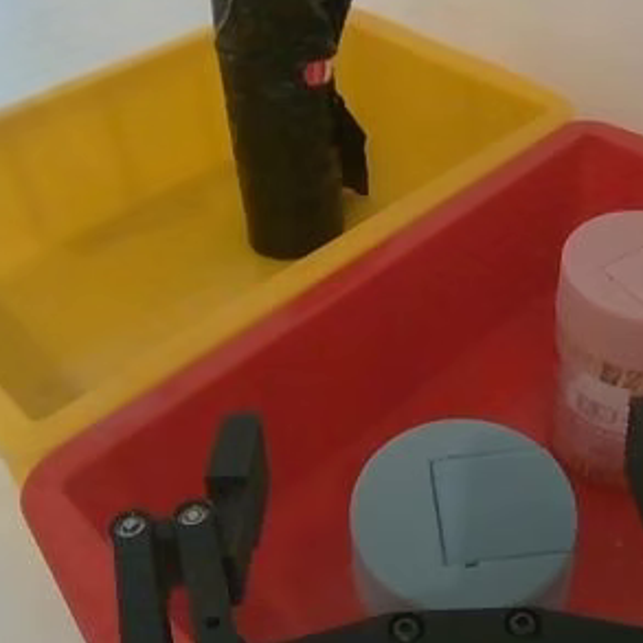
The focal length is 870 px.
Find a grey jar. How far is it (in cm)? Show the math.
Pixel: (461, 508)
Edges: (349, 517), (575, 511)
Apparent size = √((575 - 349)² + (517 - 511)²) = 226 px
Real size ≈ 4.8 cm
Depth = focal length · real size / apparent size = 870 · 4.8 / 226 = 18.5 cm
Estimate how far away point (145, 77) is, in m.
0.379
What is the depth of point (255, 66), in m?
0.313
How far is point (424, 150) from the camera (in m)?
0.393
